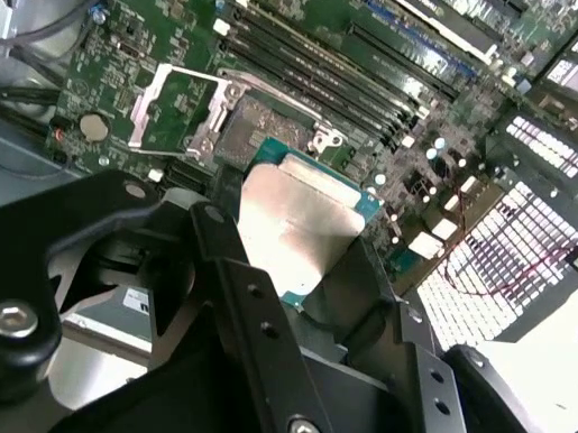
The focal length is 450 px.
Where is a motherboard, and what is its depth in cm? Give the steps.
Position in the image: (384, 82)
Edges: (52, 121), (561, 121)
Span in pixels = 561 - 52 = 509 px
True span: about 32.8 cm
Distance = focal length * true span / span in pixels = 450 * 32.8 / 509 = 29.0 cm
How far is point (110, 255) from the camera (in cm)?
10.0
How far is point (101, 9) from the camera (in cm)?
28.5
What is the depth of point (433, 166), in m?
0.339
